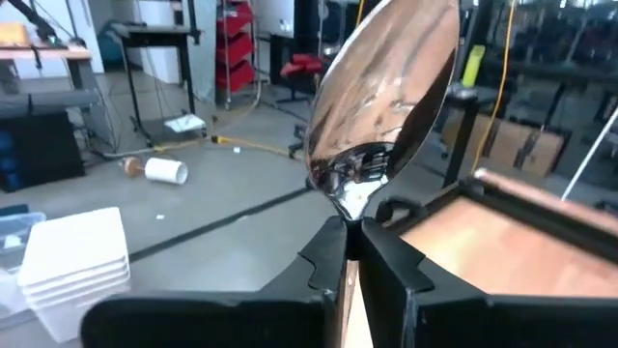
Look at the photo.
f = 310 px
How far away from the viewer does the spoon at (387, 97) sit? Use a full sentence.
Seen from the camera, the spoon at (387, 97) lies at a depth of 9.6 centimeters.
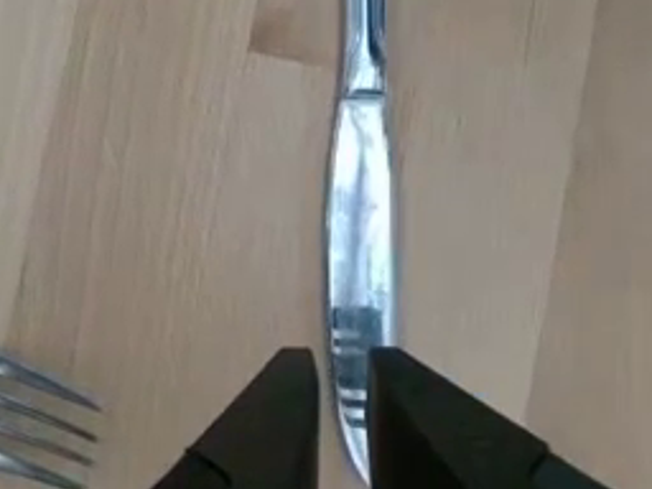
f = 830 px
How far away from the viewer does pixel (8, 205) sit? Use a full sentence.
Seen from the camera, pixel (8, 205) lies at a depth of 21.0 centimeters.
